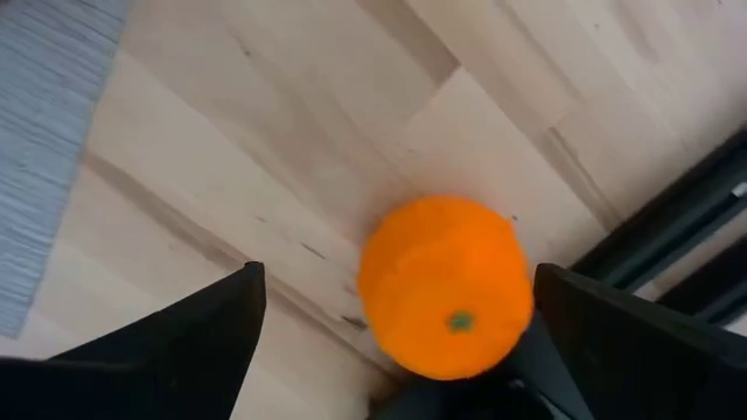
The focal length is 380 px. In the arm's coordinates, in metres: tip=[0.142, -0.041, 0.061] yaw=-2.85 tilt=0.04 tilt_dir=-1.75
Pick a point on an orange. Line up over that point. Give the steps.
Orange: at (445, 286)
Going straight down, the gripper lands at: (390, 202)
Offset right in the image ≈ 0.018 m
Offset up in the image ≈ -0.018 m
Image right, in the arm's axes = (cos(yaw), sin(yaw)) = (cos(-2.85), sin(-2.85)) = (-0.958, -0.287)
Image up, in the arm's axes = (-sin(yaw), cos(yaw)) = (0.287, -0.958)
Move = offset right × image right + offset up × image up = 0.018 × (-0.958, -0.287) + (-0.018) × (0.287, -0.958) = (-0.022, 0.012) m
Goal = tip + move = (0.142, -0.041) + (-0.022, 0.012) = (0.120, -0.029) m
Distance to move = √((-0.022)² + 0.012²) = 0.025 m
Already lined up (within 0.02 m)? 0.025 ≥ 0.02, so no
